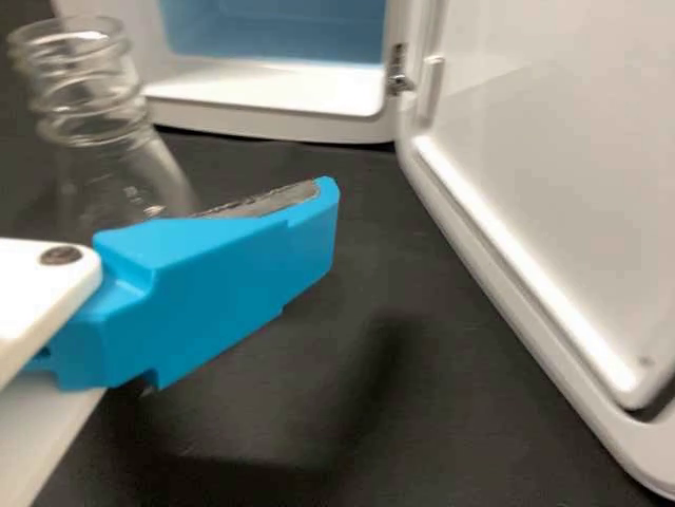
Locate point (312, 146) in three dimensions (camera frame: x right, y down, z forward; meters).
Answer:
(-0.016, -0.085, 0.361)

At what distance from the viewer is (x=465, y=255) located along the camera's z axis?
0.247 m

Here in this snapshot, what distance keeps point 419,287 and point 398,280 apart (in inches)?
0.49

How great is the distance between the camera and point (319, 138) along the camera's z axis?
1.164 ft

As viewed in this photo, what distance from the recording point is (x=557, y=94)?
0.562 feet

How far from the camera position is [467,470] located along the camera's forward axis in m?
0.180

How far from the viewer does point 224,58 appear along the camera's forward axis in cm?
41.2

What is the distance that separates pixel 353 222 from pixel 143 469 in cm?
17.7

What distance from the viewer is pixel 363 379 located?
21.0 centimetres

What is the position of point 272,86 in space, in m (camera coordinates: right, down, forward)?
(-0.049, -0.136, 0.372)

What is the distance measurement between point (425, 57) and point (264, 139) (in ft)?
0.505

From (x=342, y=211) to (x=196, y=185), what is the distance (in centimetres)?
10.7

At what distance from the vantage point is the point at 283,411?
199 mm

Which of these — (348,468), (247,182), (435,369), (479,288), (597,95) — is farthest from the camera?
(247,182)

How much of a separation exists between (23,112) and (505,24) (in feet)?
1.327

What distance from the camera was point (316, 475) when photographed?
0.179m

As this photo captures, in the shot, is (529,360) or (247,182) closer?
(529,360)

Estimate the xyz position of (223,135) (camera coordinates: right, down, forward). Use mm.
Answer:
(-89, -96, 373)

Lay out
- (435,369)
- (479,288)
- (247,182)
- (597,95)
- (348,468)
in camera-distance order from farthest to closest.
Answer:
(247,182) > (479,288) > (435,369) > (348,468) > (597,95)

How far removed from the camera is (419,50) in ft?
0.852

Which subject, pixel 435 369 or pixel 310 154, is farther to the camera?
pixel 310 154

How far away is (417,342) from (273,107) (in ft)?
0.704

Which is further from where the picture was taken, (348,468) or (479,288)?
(479,288)
